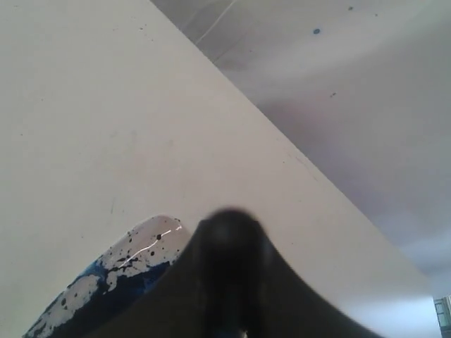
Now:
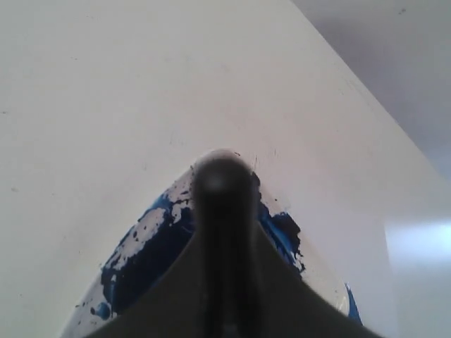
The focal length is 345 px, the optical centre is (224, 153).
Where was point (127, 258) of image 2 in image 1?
[54, 327]
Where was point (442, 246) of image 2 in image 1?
[394, 312]
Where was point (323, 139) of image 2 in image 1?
[266, 207]
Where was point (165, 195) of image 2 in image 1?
[100, 261]
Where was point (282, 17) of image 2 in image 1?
[225, 100]
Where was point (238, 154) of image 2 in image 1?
[178, 220]
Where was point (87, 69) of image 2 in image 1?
[31, 142]
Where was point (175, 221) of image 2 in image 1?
[109, 289]
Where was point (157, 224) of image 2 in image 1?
[90, 292]
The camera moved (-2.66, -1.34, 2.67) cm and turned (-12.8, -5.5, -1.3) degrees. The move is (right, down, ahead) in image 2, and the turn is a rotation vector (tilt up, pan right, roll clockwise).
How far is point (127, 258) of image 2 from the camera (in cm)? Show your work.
Same point in image 1: (54, 327)
Lens distortion: small
Without the rotation = (54, 327) rotated by (12.8, 5.5, 1.3) degrees = (102, 231)
Disparity in y = 231 - 258 = -27 px
Pixels from centre = 231 - 153 = 78 px
Depth = (focal length * move down - pixels from centre * move ahead) / disparity = (345 * (-1.34) - 78 * 2.67) / (-27) = (-462.3 - 208.26) / (-27) = -670.56 / (-27) = 24.8 cm
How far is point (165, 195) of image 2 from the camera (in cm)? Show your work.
Same point in image 1: (100, 261)
Lens distortion: small
Without the rotation = (100, 261) rotated by (12.8, 5.5, 1.3) degrees = (139, 177)
Disparity in x = 139 - 165 = -26 px
Pixels from centre = 139 - 224 = -85 px
Depth = (focal length * move right - pixels from centre * move ahead) / disparity = (345 * (-2.66) - (-85) * 2.67) / (-26) = (-917.7 - (-226.95)) / (-26) = -690.75 / (-26) = 26.6 cm
